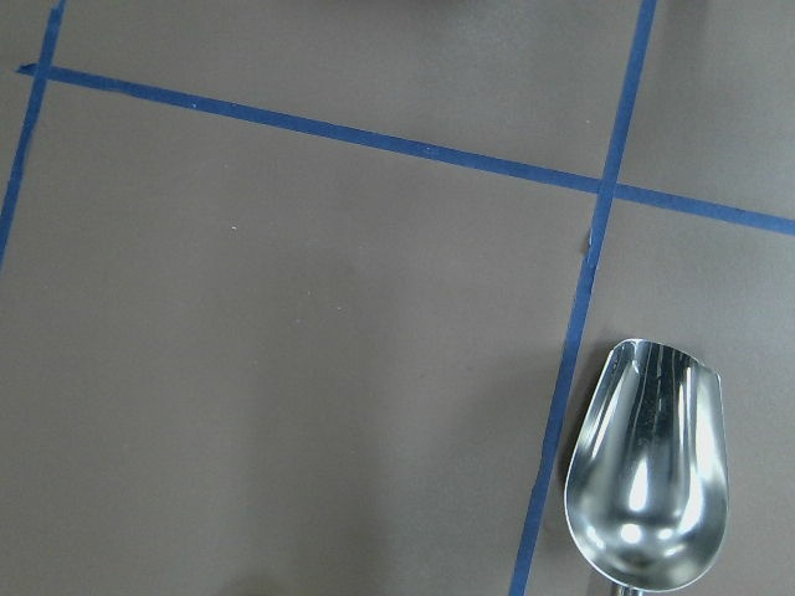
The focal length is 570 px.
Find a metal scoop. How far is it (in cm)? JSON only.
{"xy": [647, 481], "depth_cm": 35.6}
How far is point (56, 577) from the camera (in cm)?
39.5
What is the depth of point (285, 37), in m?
0.394
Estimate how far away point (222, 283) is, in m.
0.393
